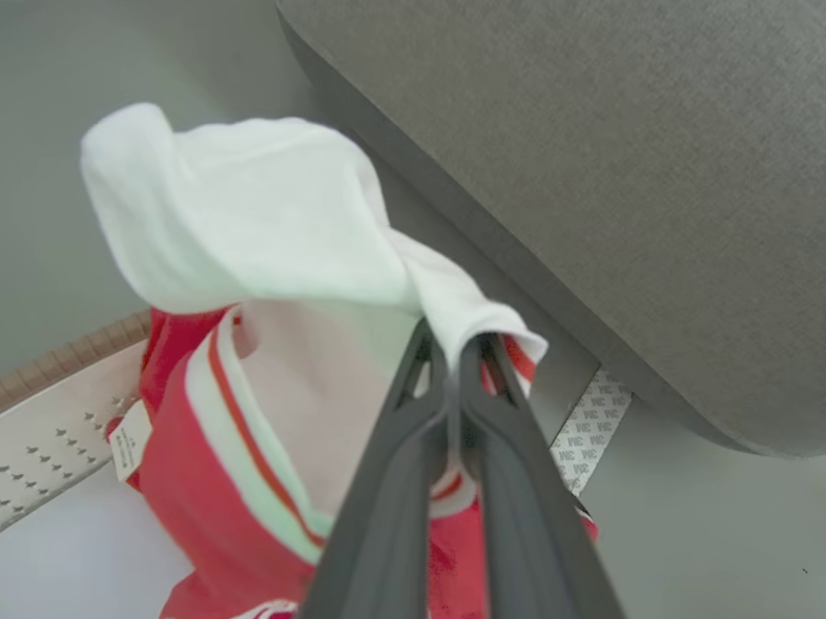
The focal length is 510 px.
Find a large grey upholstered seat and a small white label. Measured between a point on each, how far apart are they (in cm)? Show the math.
Large grey upholstered seat: pixel (742, 100), depth ≈ 23.4 cm
Small white label: pixel (130, 436), depth ≈ 22.4 cm
Difference in the image plane ≈ 31.9 cm
Depth difference = 23.4 − 22.4 = 1.0 cm
Distance = √(difference in the image plane² + depth difference²) = √(31.9² + 1.0²) = 31.9 cm
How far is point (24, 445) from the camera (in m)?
0.21
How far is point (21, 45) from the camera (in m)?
0.41
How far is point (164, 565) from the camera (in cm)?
24.6
